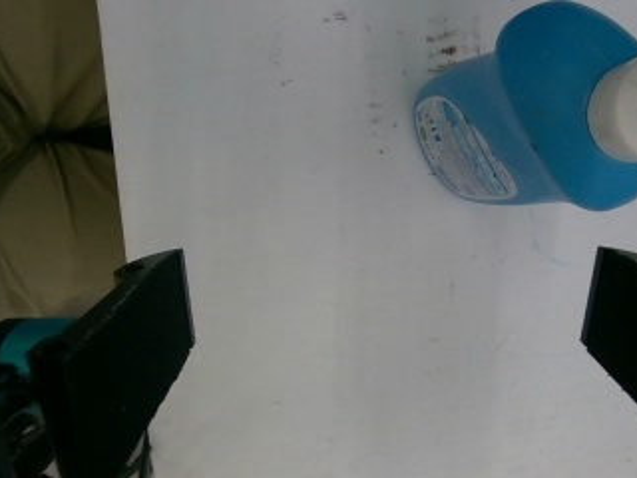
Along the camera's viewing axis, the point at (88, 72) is 43.7 centimeters out.
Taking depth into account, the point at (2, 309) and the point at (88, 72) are 25.1 centimeters apart.
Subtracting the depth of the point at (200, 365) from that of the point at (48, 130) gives 13.5 centimeters.
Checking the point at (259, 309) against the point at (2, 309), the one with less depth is the point at (259, 309).
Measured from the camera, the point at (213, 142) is 30.8 centimeters away.
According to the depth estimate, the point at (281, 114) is 30.6 centimeters from the camera.
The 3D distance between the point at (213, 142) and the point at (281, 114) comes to 5.2 centimeters.
